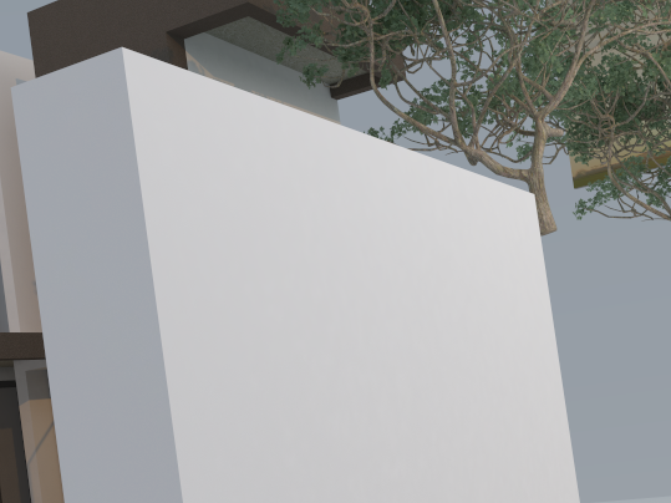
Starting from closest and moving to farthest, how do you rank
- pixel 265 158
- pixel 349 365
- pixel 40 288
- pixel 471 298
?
pixel 40 288, pixel 265 158, pixel 349 365, pixel 471 298

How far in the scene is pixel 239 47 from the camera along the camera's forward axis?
12.5 m

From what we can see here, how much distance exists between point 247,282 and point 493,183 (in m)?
2.95

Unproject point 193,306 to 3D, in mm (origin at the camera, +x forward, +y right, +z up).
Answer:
(3639, -470, -184)

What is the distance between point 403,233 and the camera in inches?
208

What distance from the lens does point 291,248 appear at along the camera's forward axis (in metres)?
4.30

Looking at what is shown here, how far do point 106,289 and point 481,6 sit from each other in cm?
583

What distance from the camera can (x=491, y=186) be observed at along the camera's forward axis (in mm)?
6543

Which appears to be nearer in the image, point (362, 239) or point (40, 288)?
point (40, 288)

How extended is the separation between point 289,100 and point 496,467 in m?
8.17

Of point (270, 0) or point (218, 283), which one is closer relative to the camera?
point (218, 283)

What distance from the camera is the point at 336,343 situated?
448 centimetres

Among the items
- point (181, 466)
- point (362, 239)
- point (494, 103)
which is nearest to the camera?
point (181, 466)

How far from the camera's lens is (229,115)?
4089 mm

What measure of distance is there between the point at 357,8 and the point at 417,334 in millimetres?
4326

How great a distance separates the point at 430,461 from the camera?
199 inches

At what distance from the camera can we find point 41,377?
12.5 m

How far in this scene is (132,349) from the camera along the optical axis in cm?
350

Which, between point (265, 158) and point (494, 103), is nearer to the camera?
point (265, 158)

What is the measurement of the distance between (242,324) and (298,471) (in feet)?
1.97

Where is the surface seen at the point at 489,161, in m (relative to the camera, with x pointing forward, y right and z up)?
(9.31, 1.28, 0.74)

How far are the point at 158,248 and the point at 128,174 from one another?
0.82ft

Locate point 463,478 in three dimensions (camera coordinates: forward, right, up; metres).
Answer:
(5.37, 0.64, -1.12)
